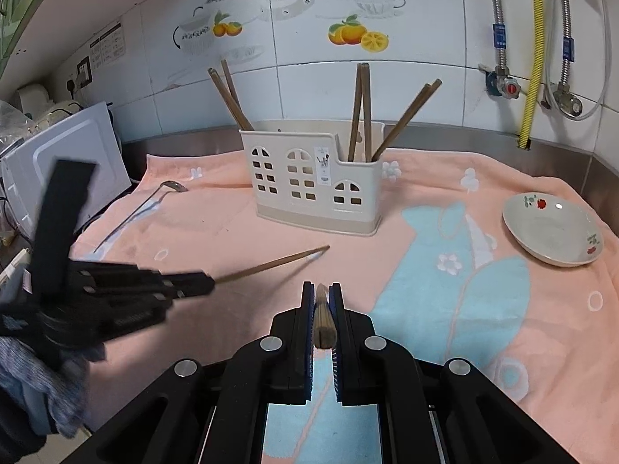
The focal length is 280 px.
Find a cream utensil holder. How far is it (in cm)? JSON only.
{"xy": [319, 182], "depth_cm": 34.9}
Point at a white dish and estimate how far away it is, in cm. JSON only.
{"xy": [552, 234], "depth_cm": 30.9}
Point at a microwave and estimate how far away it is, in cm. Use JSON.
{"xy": [94, 142], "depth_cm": 45.8}
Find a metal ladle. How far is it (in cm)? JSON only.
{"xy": [140, 207], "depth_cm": 46.9}
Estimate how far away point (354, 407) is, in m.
0.186
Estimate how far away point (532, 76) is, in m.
0.303
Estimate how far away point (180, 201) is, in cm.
49.1
